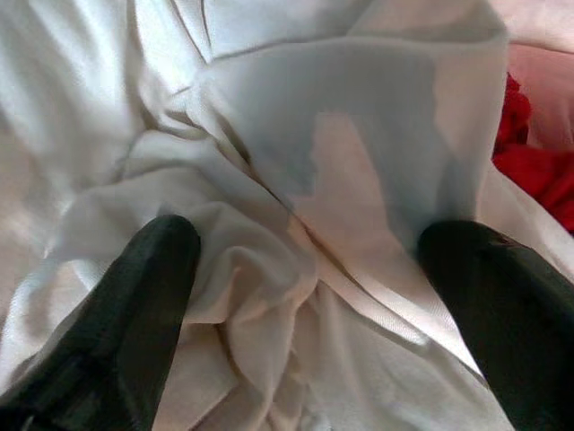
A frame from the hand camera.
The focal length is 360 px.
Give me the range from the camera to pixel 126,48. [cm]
11.6 cm
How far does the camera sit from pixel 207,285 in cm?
9.1 cm
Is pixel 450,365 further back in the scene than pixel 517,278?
yep
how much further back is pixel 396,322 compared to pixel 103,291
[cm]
4.2 cm
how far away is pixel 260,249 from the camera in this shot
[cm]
9.5 cm
